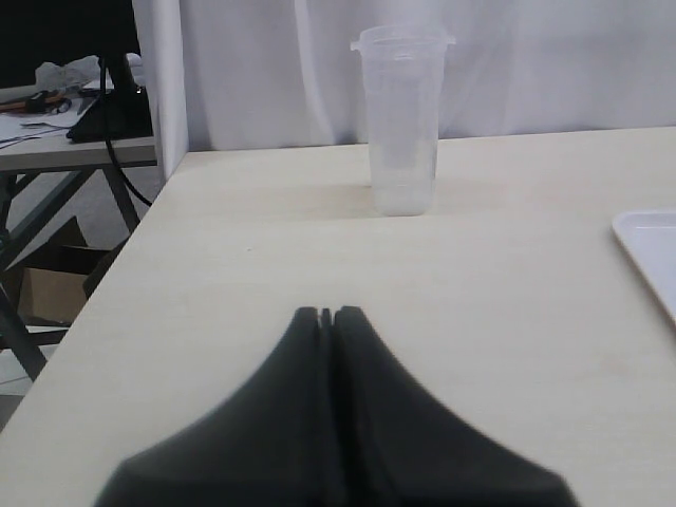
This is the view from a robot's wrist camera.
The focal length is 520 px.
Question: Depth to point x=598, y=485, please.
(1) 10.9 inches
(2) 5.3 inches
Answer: (1) 10.9 inches

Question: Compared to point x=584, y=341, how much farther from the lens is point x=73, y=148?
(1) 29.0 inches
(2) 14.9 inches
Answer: (2) 14.9 inches

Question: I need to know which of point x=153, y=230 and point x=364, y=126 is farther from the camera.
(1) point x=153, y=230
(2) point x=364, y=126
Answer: (2) point x=364, y=126

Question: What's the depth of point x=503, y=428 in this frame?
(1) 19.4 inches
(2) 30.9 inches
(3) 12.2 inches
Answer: (3) 12.2 inches

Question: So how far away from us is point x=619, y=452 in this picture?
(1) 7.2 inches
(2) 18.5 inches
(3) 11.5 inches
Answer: (3) 11.5 inches

